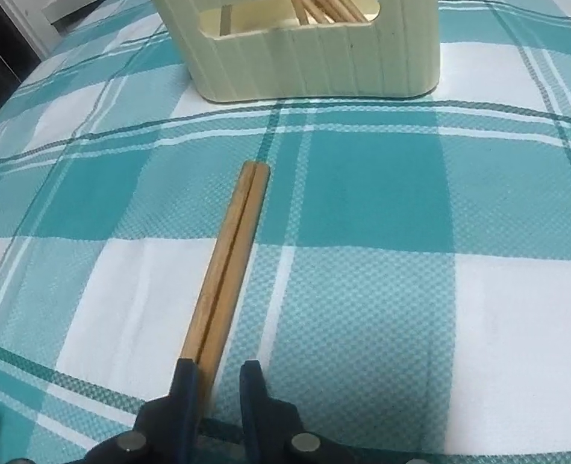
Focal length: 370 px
Question: Roughly how much farther back than the spot at (x=489, y=413) is the spot at (x=110, y=273)?
Answer: 66 mm.

Question: which one closer to camera, the spot at (x=5, y=183) or the spot at (x=464, y=293)?
Answer: The spot at (x=464, y=293).

Question: Measure the straight-line distance from the spot at (x=182, y=226) to the spot at (x=489, y=413).
Answer: 154 mm.

Question: Camera-to-spot at (x=182, y=226) range?
Answer: 173 mm.

